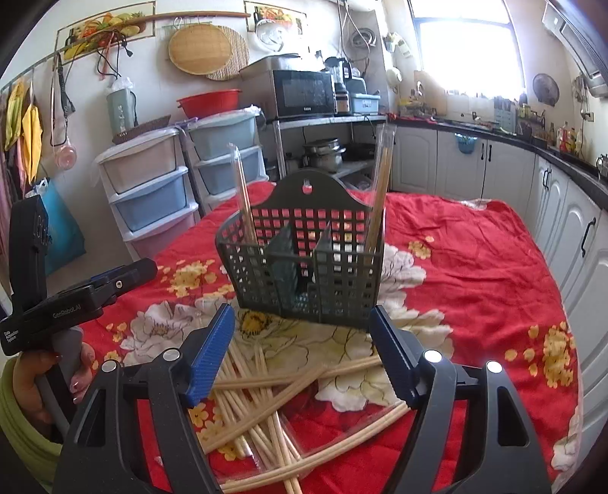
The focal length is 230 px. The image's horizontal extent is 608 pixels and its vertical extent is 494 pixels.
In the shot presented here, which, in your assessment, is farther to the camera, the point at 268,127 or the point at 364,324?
the point at 268,127

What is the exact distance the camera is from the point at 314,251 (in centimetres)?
21.3

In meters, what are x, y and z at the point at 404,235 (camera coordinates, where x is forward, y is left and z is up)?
(0.401, -0.190, 0.028)

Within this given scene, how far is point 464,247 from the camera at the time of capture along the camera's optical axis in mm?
333

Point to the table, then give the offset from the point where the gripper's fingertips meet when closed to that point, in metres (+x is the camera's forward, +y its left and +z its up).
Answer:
(494,266), offset (0.149, -0.307, 0.010)

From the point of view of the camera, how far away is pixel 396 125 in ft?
5.30

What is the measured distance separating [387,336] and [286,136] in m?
1.61

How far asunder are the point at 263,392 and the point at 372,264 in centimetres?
15.9

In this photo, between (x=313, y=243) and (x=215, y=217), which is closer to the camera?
(x=313, y=243)

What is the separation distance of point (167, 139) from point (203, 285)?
2.238 ft

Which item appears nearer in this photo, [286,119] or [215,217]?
[215,217]

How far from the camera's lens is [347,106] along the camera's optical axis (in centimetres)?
128.0

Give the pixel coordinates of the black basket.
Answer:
[304, 266]

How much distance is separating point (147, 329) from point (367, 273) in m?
0.31

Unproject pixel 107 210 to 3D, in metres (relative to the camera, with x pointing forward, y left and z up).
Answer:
(0.809, 0.923, 0.188)

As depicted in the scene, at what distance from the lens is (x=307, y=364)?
0.720 ft

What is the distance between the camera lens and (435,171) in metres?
1.59

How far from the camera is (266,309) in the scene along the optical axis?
0.28 meters

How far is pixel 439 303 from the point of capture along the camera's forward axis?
25.4 centimetres
